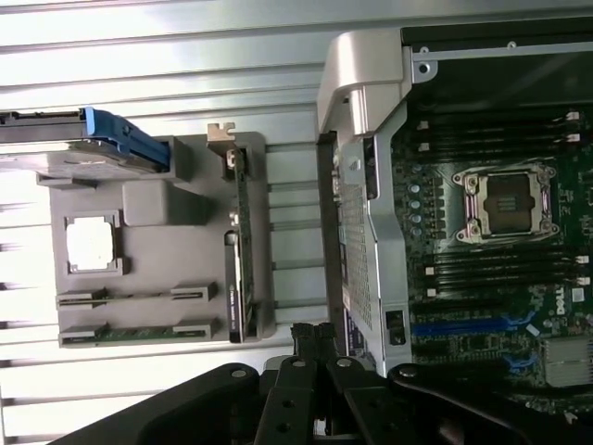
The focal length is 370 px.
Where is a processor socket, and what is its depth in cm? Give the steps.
Pixel: (507, 199)
Edge pixels: (464, 206), (551, 201)
Span in the image = √((551 − 464)² + (206 − 201)²) = 87 px
True span ≈ 8.5 cm
Depth = focal length × true span ÷ span in the image = 370 × 8.5 ÷ 87 = 36.1 cm
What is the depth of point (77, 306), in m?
0.34
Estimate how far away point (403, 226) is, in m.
0.35
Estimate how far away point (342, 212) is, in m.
0.33
